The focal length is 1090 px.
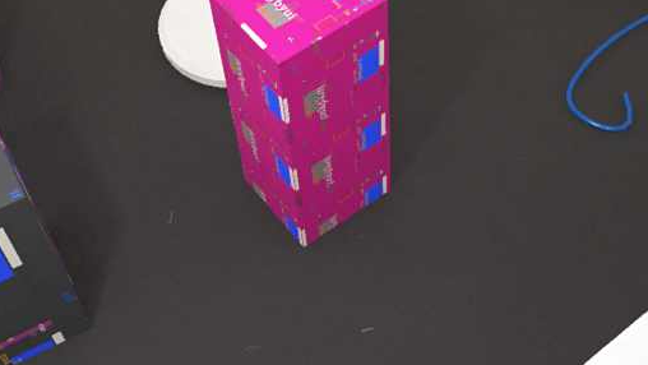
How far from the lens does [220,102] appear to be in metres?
0.818

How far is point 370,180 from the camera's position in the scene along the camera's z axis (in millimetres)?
736

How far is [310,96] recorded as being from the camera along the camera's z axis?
0.624 m

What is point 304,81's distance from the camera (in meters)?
0.610

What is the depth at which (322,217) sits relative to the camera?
0.729 meters

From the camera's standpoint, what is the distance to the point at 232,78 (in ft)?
2.192

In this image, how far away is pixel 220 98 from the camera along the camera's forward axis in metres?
0.820

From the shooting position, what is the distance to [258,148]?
705 mm

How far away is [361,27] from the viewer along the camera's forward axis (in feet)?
1.999
